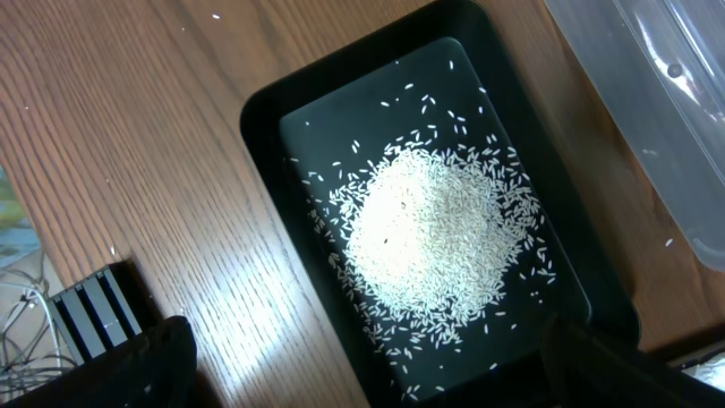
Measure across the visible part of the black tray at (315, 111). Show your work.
Real size ≈ 19.5 cm
Opposite edges: (315, 288), (562, 165)
Size in the image = √((562 - 315)² + (288 - 165)²) = 276 px
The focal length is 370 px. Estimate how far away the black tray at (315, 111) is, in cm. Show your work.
Depth = focal length × real size / size in the image = 370 × 19.5 / 276 = 26.1 cm
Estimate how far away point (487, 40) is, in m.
0.255
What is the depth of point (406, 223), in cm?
28.3
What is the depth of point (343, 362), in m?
0.290
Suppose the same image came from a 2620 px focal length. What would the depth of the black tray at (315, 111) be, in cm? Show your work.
Depth = focal length × real size / size in the image = 2620 × 19.5 / 276 = 185.1 cm
